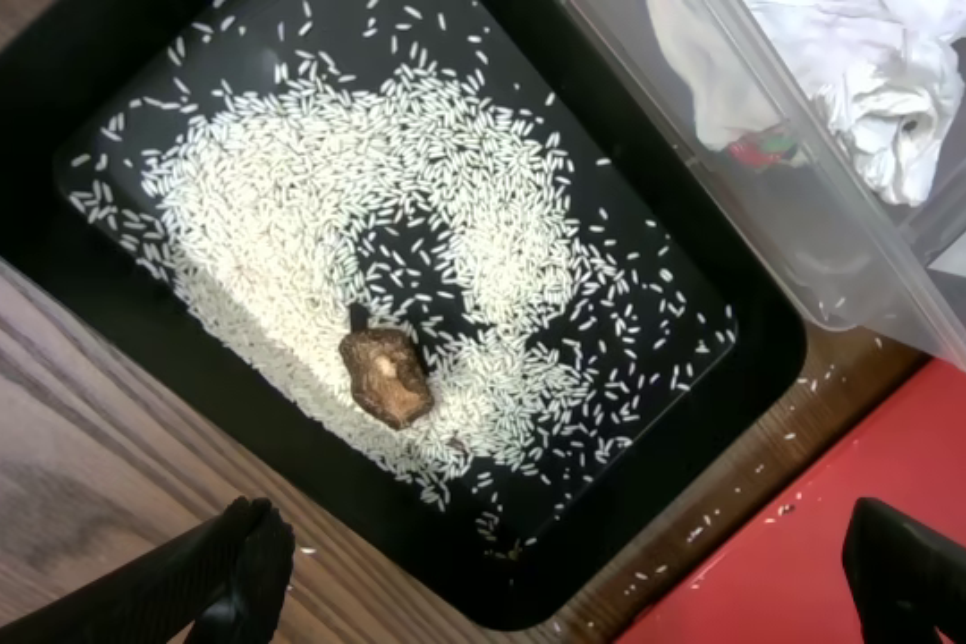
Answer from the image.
> The black tray near (88, 45): how far above or below the gripper axis, as the wrist camera sees it?
2.8 inches up
> Tool tip moves 7.4 inches along its heading. Still short of the black tray near (88, 45) afterwards?
no
> How far are you from the brown root-like stick near (378, 351)? Measure from the fingertips.
roughly 5.9 inches
> Where does the black tray near (88, 45) sit, left or right, with respect to the gripper?
left
